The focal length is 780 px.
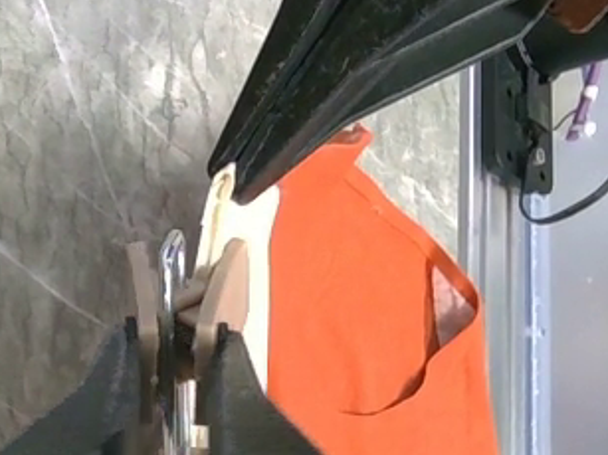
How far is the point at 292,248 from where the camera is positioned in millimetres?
330

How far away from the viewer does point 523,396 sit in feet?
1.504

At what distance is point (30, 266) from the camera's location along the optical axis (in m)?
0.238

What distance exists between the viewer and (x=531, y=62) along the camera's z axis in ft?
1.609

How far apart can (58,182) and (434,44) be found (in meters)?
0.137

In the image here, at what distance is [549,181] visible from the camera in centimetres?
50.1

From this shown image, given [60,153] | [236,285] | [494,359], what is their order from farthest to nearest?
[494,359] → [60,153] → [236,285]

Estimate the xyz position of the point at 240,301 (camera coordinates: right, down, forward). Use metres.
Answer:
(-0.013, 0.015, 0.159)

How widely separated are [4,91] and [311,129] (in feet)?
0.433

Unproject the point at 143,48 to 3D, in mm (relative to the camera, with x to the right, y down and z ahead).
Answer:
(-60, -67, 287)

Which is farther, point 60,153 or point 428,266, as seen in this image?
point 428,266

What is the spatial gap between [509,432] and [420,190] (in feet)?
0.481

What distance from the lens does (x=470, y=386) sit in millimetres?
411

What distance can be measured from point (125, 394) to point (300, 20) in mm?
75

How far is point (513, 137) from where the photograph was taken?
0.474 m

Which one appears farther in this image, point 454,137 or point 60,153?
point 454,137

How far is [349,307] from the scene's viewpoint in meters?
0.353

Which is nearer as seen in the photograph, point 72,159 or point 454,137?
point 72,159

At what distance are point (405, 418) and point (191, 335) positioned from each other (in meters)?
0.241

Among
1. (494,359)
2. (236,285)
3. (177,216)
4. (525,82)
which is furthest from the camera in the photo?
(525,82)

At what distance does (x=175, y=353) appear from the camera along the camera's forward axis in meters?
0.146

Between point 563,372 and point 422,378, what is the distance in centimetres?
15.1

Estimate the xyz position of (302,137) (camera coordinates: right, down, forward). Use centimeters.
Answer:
(-0.1, -1.8, 15.5)
